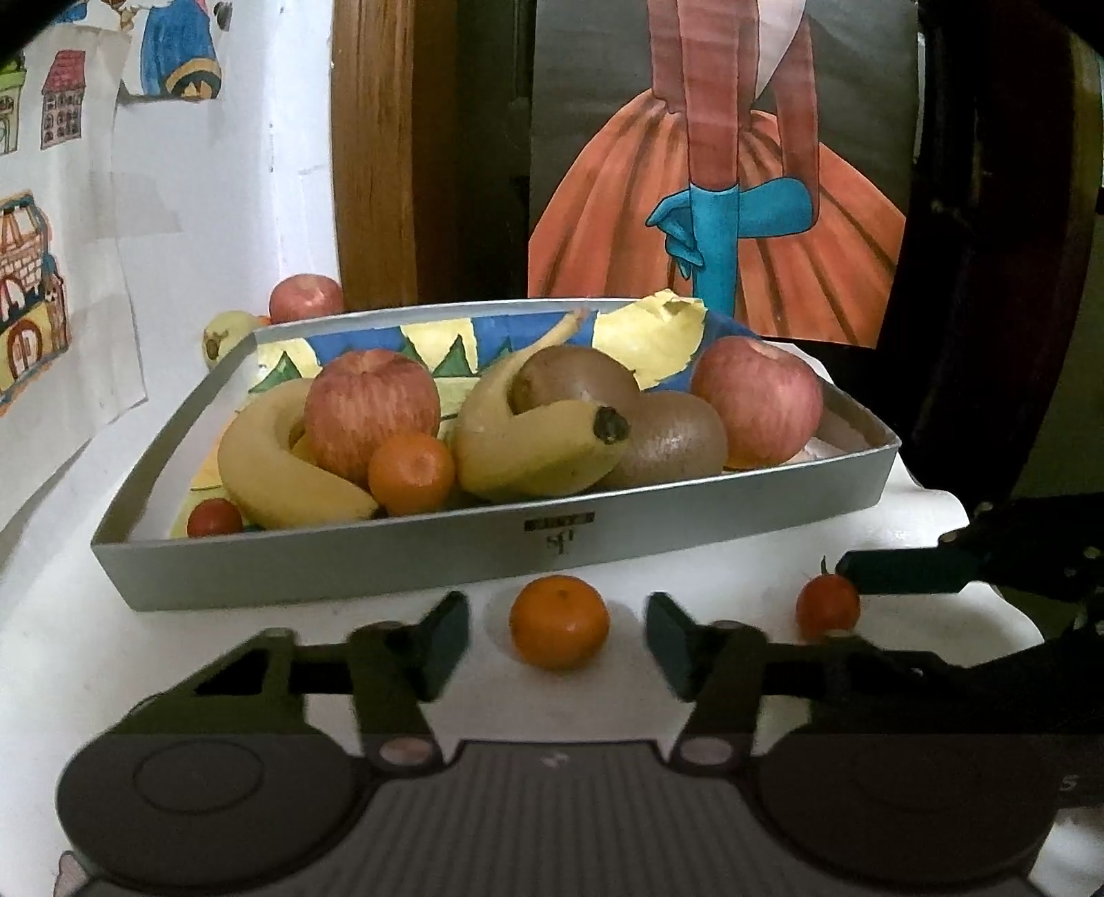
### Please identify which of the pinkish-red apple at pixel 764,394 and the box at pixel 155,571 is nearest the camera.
box

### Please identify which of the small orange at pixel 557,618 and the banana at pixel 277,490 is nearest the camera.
small orange

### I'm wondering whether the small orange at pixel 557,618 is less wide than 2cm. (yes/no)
no

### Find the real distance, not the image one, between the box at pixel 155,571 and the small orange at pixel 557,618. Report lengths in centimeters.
14.9

